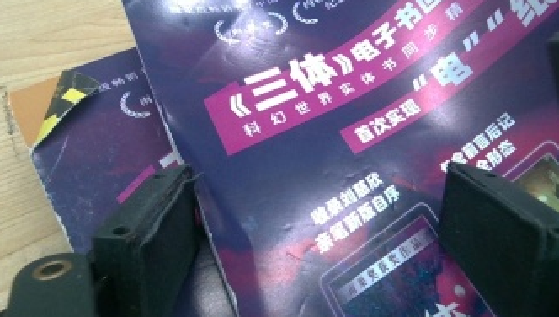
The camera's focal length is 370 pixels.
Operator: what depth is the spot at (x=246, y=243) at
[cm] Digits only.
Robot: 8.4
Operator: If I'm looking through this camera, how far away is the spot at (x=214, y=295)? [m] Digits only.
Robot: 0.083
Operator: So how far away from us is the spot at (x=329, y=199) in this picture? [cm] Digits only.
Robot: 9.1
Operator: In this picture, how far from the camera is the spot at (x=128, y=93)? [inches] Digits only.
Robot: 4.5
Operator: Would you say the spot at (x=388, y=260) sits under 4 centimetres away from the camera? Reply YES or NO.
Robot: NO
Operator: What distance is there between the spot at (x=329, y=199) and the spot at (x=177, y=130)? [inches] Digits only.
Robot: 1.7
